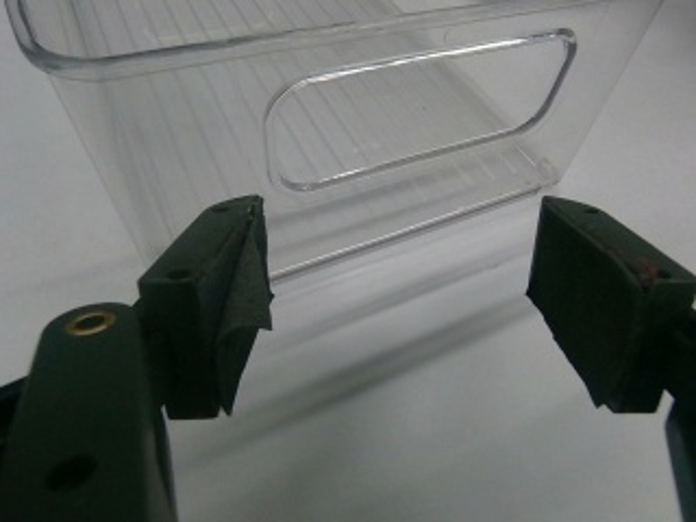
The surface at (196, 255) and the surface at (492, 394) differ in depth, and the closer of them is the surface at (196, 255).
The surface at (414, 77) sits 22.0 centimetres from the camera.
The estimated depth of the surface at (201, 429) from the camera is 12.3 centimetres.
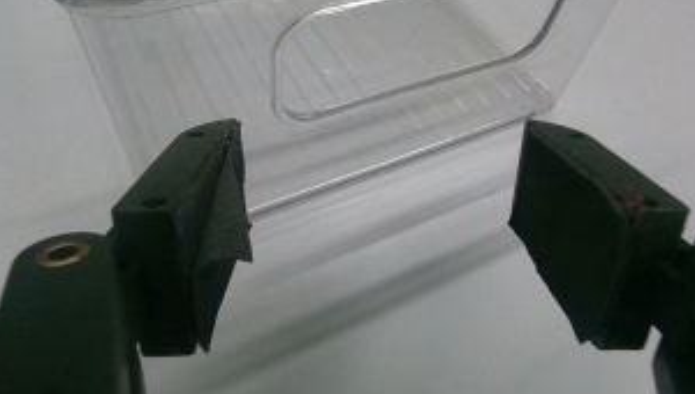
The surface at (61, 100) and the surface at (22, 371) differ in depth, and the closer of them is the surface at (22, 371).
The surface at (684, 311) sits 7.1 centimetres from the camera.
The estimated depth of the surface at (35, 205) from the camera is 14.9 centimetres.
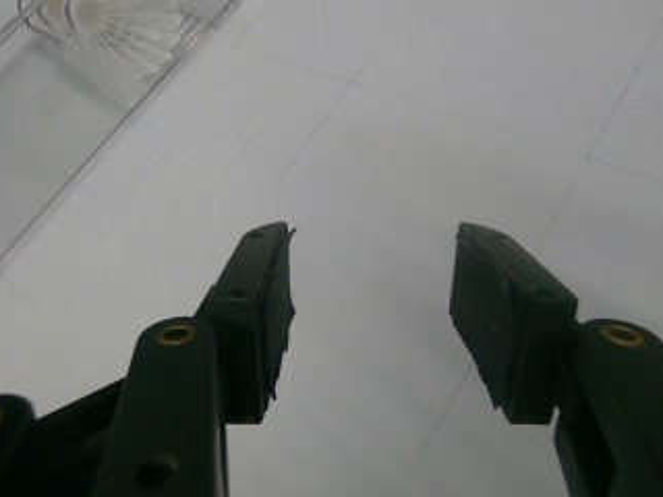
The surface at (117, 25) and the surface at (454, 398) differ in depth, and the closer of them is the surface at (454, 398).
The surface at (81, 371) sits 20.7 centimetres from the camera.
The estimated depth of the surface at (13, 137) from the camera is 29.8 centimetres.
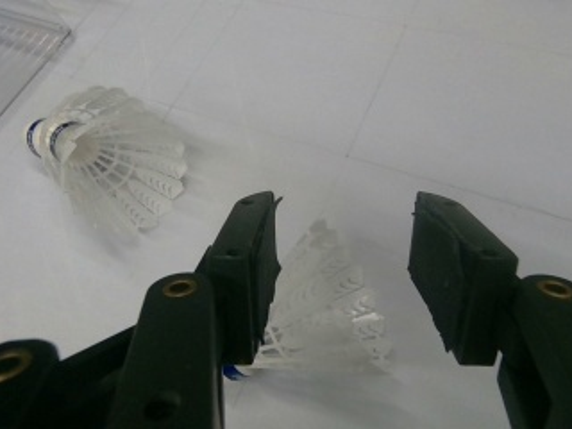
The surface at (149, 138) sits 23.3 centimetres from the camera.
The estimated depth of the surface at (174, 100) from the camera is 25.6 centimetres.
